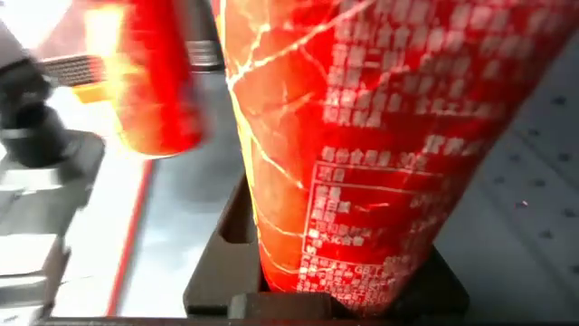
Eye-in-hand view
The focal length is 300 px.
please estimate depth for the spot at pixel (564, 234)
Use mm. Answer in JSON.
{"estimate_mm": 194}
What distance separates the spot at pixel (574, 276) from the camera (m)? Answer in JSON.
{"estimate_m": 0.193}
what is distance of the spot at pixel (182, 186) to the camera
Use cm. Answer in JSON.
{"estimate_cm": 28.2}
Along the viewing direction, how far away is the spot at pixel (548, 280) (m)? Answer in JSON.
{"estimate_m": 0.204}
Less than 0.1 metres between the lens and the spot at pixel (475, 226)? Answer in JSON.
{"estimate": false}
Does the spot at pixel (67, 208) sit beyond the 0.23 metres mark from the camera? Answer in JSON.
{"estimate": true}
